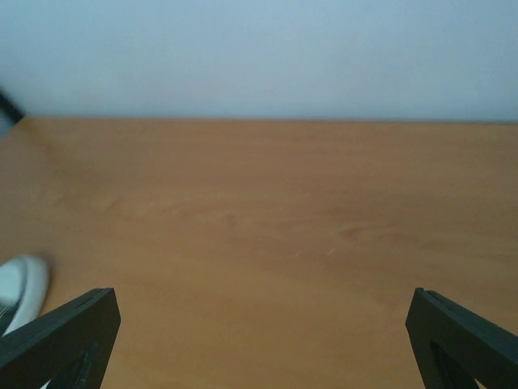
### does the gripper need to shift left to line up with the shoe seen at (24, 275)
Yes

### Distance the end effector must still advance to come level with the shoe seen at (24, 275) (millimeters)?
222 mm from the fingertips.

